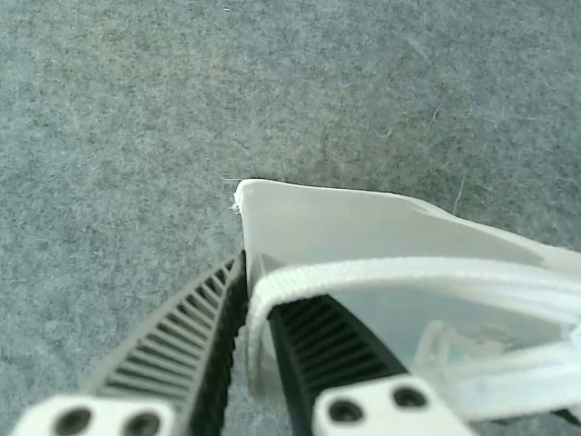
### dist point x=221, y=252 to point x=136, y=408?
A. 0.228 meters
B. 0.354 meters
A

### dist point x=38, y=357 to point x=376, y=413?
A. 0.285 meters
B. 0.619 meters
A

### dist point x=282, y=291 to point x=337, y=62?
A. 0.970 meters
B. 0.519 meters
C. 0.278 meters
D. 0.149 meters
C

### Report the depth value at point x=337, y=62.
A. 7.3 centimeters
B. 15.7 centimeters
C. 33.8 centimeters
C

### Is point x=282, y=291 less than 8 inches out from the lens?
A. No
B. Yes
B

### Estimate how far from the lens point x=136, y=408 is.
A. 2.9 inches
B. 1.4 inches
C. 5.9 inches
A

